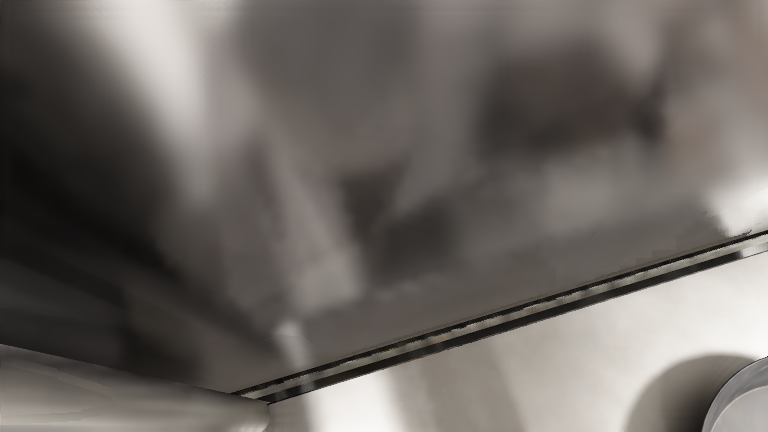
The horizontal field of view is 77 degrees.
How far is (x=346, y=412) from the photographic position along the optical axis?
559mm

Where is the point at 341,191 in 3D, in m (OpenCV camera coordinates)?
(-0.023, -0.013, 0.261)

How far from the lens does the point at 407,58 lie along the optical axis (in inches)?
7.22

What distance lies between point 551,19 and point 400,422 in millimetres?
481

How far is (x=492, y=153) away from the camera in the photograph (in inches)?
10.68

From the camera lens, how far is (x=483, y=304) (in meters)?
0.647

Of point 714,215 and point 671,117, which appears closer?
point 671,117

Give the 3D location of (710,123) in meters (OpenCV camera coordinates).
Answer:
(0.215, -0.061, 0.320)

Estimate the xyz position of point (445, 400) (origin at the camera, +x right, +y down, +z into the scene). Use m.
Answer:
(0.071, 0.212, 0.559)

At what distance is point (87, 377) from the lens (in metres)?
0.251

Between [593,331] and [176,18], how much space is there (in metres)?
0.573

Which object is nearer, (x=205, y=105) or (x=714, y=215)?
(x=205, y=105)

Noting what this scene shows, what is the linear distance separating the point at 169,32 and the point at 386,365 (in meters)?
0.694

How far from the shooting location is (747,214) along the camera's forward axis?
61.2 centimetres

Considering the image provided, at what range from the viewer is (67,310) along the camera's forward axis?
29.7 cm

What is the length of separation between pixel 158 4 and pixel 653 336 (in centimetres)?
61.6

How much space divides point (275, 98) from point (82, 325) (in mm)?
244

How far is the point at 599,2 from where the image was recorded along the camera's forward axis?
186 millimetres

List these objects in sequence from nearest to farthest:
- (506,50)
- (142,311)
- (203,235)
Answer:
(506,50) → (203,235) → (142,311)

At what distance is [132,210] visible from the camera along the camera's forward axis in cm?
22.1

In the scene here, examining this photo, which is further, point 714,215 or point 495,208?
point 714,215

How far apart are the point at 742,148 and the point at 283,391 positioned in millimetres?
669

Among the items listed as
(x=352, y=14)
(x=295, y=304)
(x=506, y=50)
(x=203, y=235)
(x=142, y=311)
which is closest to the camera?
(x=352, y=14)
